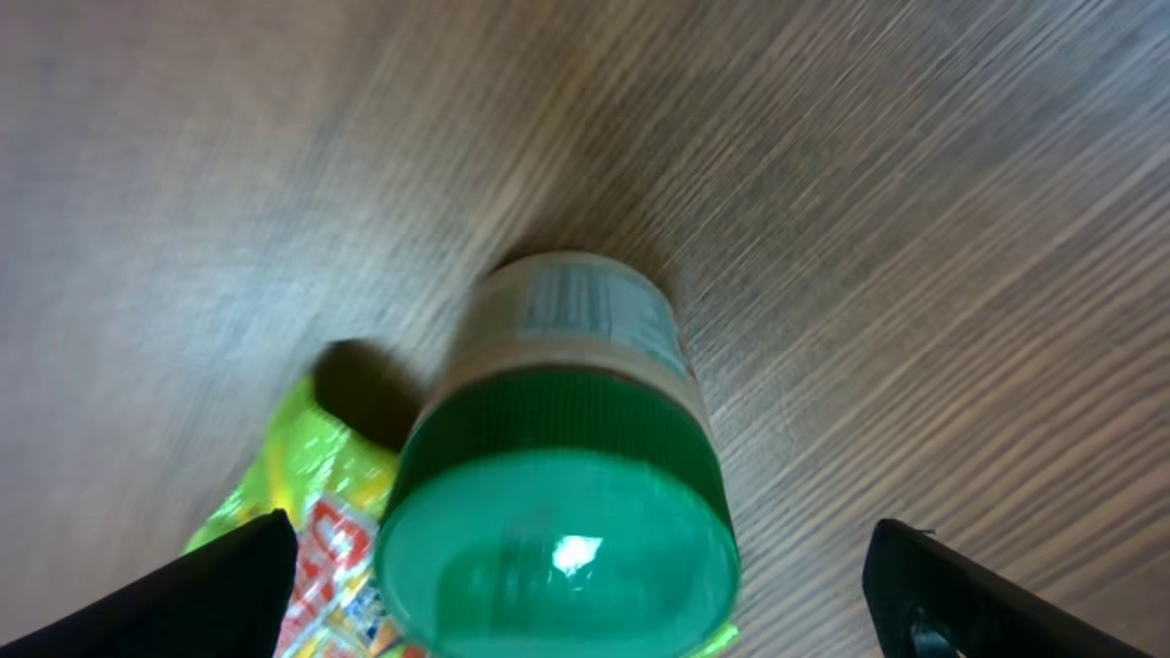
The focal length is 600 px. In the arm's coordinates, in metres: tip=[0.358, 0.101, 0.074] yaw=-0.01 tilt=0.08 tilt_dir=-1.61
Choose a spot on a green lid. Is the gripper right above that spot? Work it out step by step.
Green lid: pixel (558, 554)
Going straight down, the gripper lands at: (578, 520)
Offset right in the picture ~ -0.004 m
Offset up in the picture ~ -0.008 m
Picture right, in the arm's axes = (cos(yaw), sin(yaw)) = (cos(-0.01), sin(-0.01)) = (1.000, -0.010)
Picture up, in the arm's axes = (-sin(yaw), cos(yaw)) = (0.010, 1.000)
Move = offset right * picture right + offset up * picture up = -0.004 * (1.000, -0.010) + (-0.008) * (0.010, 1.000) = (-0.004, -0.008) m
Goal = tip + move = (0.358, 0.101) + (-0.004, -0.008) = (0.354, 0.093) m
Length of the move = sqrt((-0.004)**2 + (-0.008)**2) = 0.009 m
Lined up (within 0.02 m)? 0.009 < 0.02, so yes
